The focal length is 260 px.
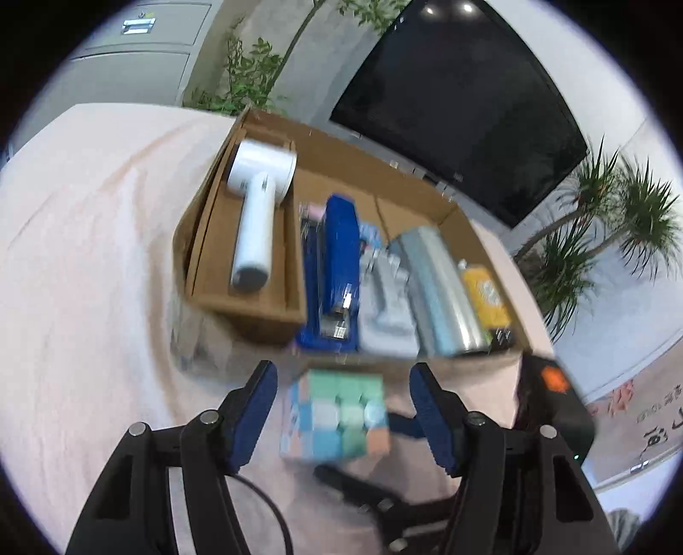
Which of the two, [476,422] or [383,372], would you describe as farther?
[383,372]

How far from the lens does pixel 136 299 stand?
0.181m

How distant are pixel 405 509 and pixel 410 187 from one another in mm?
497

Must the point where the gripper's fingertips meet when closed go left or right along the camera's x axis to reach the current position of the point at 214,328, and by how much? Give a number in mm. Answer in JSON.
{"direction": "left", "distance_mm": 75}

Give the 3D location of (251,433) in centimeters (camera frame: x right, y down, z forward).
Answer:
(-3.4, 5.4, 8.5)

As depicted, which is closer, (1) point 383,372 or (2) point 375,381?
(2) point 375,381

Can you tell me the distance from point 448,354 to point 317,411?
0.512 feet

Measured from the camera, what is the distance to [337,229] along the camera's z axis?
0.737ft

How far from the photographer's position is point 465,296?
284 mm

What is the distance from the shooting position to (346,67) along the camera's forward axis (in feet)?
2.456

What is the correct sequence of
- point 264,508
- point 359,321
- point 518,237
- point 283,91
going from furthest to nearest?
point 518,237, point 283,91, point 359,321, point 264,508

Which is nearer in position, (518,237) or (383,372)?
(383,372)

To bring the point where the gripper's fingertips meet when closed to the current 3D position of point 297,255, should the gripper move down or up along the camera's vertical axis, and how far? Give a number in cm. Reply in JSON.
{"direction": "up", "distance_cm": 6.5}

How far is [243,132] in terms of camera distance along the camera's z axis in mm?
278

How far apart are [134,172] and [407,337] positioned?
15.62 inches

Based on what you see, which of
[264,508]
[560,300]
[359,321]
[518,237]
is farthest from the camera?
[518,237]

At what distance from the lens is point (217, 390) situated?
7.21 inches

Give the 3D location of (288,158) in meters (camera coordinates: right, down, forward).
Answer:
(-0.054, -0.137, 0.241)

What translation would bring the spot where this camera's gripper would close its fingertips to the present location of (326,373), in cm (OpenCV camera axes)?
(-0.9, 1.7, 3.1)

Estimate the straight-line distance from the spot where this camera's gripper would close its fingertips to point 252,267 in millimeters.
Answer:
89

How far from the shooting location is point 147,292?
190 millimetres

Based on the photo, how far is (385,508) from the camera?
0.374 ft

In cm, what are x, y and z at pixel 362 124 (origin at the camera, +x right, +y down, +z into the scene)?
(7.2, -56.7, 76.0)

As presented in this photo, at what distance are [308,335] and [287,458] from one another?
105 millimetres

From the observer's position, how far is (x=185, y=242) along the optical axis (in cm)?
16.7

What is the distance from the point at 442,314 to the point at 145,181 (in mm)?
394

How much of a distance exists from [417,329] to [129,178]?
403 millimetres
